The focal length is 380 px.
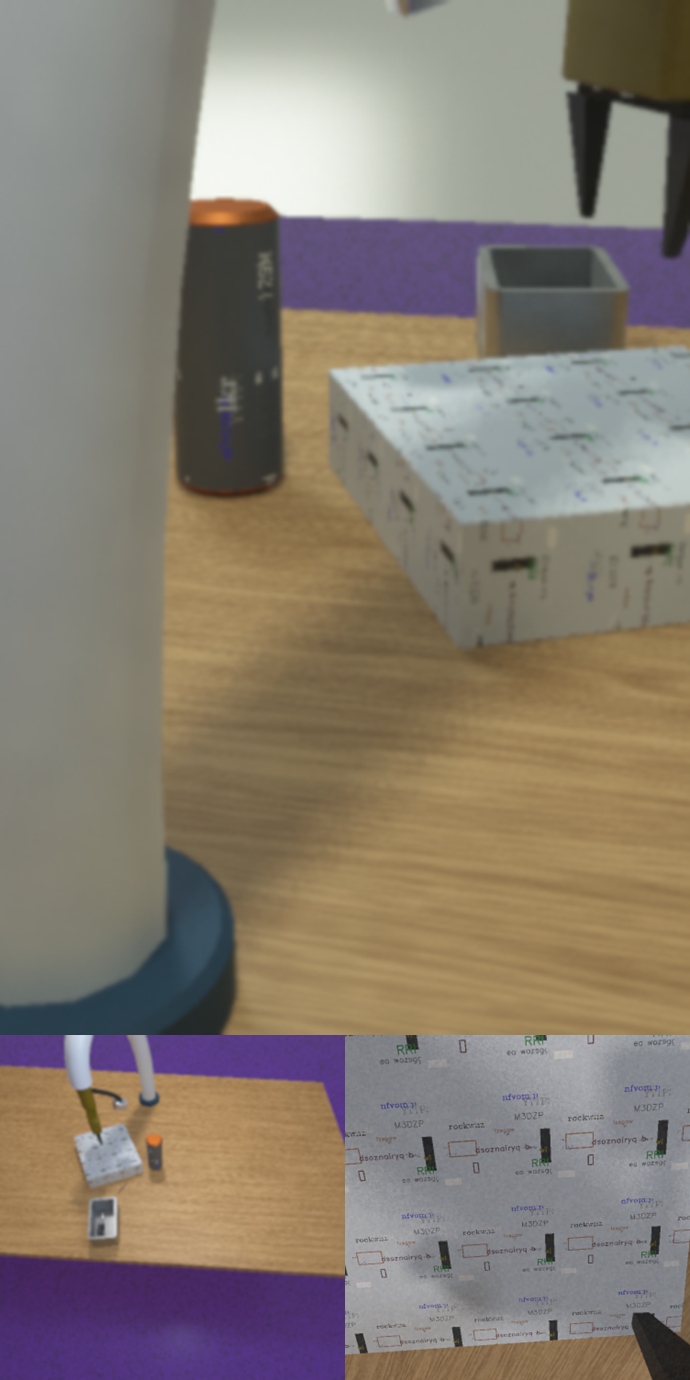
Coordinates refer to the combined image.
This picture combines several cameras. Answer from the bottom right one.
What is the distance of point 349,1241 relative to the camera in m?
0.193

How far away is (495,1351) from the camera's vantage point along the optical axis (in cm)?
29.0

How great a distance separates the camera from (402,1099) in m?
0.164

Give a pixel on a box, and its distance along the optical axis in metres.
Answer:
(485,1149), 0.174 metres

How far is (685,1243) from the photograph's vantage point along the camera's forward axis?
0.197 m

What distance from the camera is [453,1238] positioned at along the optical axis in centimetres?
19.3

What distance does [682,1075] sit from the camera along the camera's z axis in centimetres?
16.2

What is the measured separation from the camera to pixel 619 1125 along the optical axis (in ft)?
0.560

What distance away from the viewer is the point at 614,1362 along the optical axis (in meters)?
0.297
